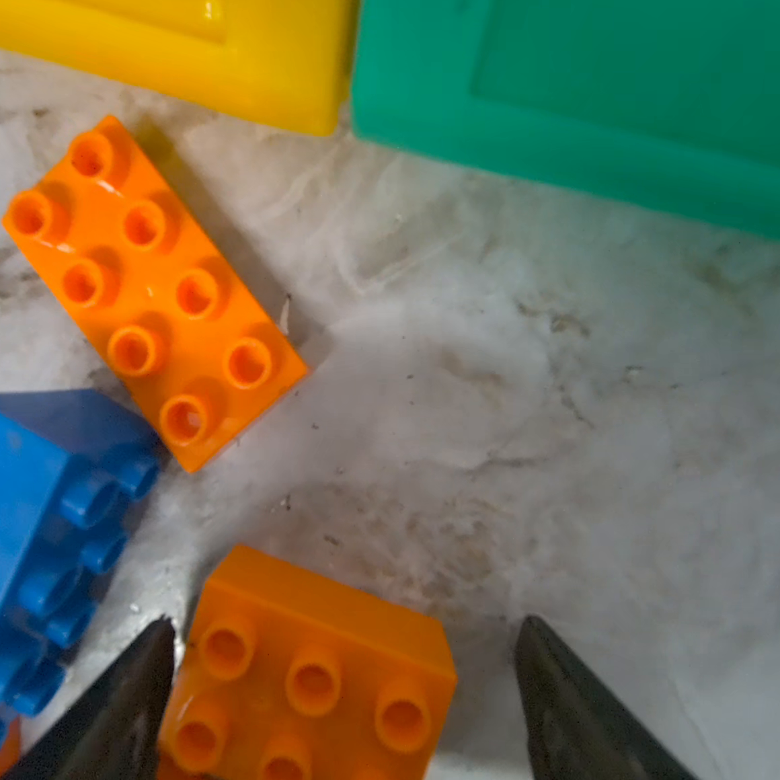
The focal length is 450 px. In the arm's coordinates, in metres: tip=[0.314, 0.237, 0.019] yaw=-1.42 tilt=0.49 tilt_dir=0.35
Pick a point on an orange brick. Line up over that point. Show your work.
Orange brick: at (310, 685)
Going straight down, the gripper lands at: (348, 644)
Error right in the image ≈ -0.005 m
Error up in the image ≈ 0.002 m
Image right, in the arm's axes = (cos(yaw), sin(yaw)) = (cos(-1.42), sin(-1.42)) = (0.150, -0.989)
Image up, in the arm's axes = (-sin(yaw), cos(yaw)) = (0.989, 0.150)
Move = error right · image right + error up · image up = -0.005 · (0.150, -0.989) + 0.002 · (0.989, 0.150) = (0.001, 0.005) m
Target = tip + move = (0.314, 0.237) + (0.001, 0.005) = (0.315, 0.242) m
Length of the move = √(0.001² + 0.005²) = 0.005 m
Already lined up (within 0.02 m)? 0.005 < 0.02, so yes
